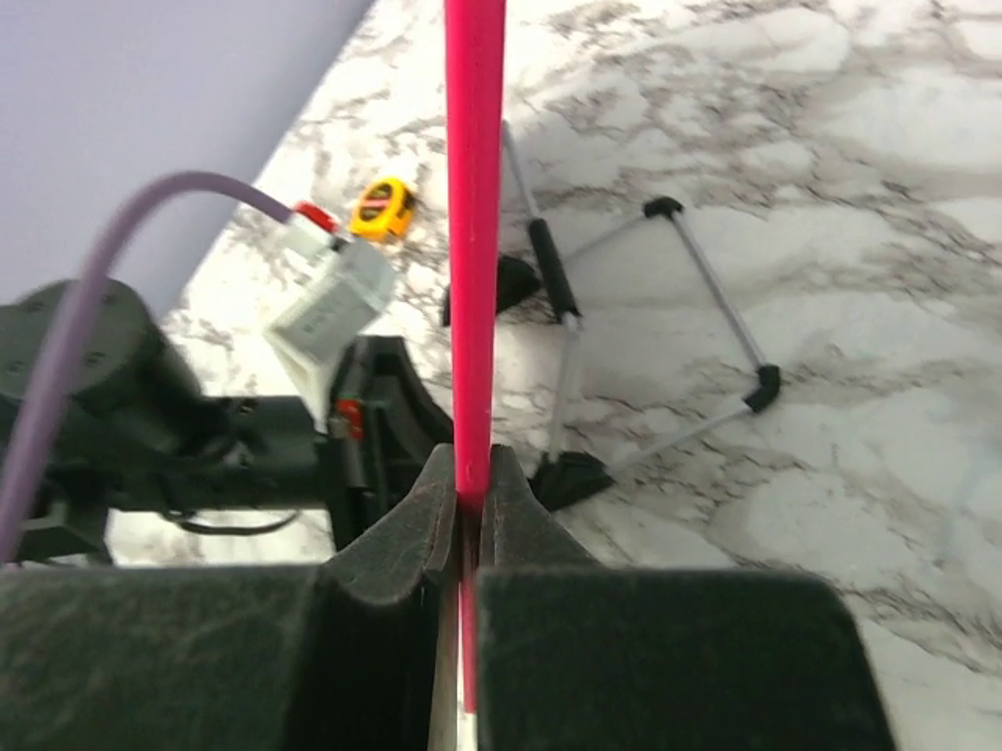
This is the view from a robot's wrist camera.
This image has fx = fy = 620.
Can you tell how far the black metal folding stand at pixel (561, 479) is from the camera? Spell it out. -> thirty-three centimetres
